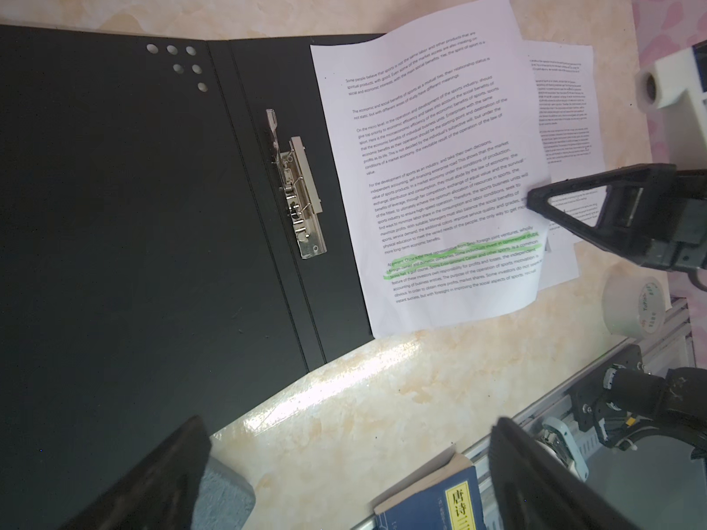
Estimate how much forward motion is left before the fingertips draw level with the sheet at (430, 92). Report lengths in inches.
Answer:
About 10.9 in.
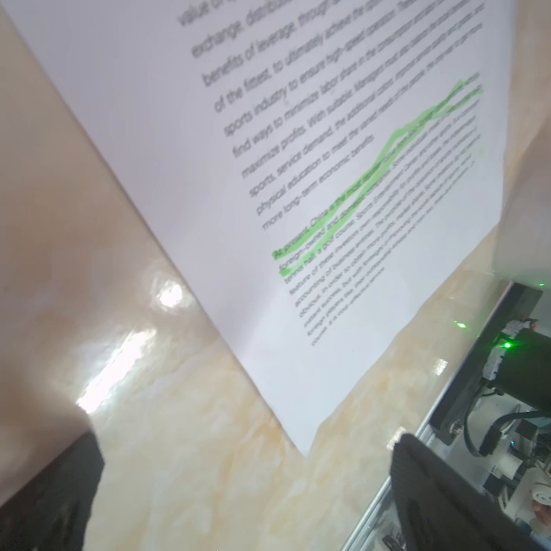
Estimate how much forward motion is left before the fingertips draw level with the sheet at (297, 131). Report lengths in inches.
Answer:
About 1.9 in.
